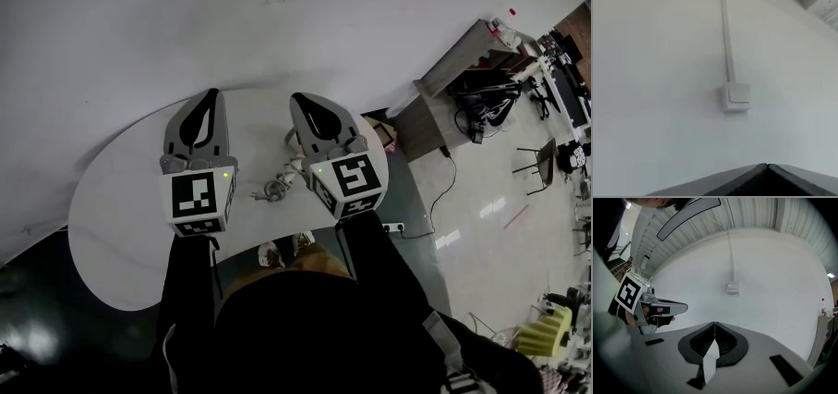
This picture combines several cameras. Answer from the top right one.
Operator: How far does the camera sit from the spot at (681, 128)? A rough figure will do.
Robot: 36 cm
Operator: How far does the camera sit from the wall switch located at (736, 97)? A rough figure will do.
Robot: 39 cm
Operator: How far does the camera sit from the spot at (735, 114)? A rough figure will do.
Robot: 42 cm
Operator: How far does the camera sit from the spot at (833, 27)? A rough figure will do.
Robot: 134 cm
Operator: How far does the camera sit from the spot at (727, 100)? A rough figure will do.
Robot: 39 cm
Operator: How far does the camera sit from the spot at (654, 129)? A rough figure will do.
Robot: 34 cm
